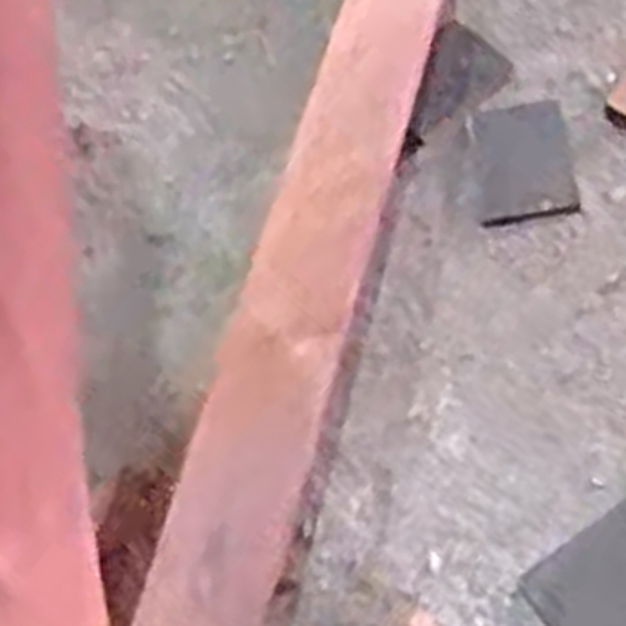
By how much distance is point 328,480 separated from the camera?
1.528ft

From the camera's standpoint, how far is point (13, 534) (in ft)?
1.173

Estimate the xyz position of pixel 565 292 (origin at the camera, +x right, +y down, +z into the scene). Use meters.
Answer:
(0.087, -0.007, 0.483)

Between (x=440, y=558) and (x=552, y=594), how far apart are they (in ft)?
0.121

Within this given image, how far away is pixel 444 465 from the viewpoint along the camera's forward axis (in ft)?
1.519

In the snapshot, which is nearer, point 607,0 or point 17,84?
point 17,84

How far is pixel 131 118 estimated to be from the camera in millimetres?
547

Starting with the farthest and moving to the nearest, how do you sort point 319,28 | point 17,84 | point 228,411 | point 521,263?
point 319,28 → point 521,263 → point 228,411 → point 17,84

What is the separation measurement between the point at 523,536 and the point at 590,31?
0.202 meters

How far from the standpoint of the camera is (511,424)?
1.531ft

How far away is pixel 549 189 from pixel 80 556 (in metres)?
0.218

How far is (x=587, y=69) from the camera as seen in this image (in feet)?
1.717

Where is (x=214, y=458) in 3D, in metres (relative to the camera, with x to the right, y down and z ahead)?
(-0.029, 0.043, 0.435)

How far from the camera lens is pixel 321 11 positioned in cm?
55.6

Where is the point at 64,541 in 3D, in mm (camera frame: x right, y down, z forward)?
(-61, 56, 369)

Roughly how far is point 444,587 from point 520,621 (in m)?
0.026

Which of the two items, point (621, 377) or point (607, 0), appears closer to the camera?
point (621, 377)

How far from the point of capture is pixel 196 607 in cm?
41.3

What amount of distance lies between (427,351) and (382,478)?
47 millimetres

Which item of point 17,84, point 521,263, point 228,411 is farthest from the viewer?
point 521,263

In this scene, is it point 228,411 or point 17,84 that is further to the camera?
point 228,411

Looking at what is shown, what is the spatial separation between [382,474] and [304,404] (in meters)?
0.042

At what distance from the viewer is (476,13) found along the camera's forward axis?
54.2 centimetres
